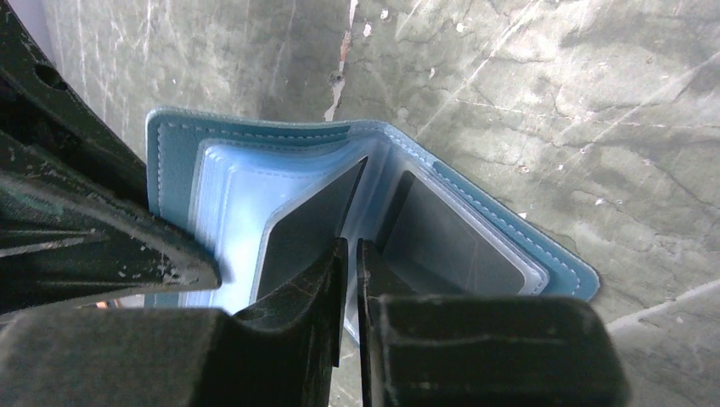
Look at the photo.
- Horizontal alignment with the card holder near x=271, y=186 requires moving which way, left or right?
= left
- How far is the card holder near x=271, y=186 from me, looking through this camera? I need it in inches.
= 4.3
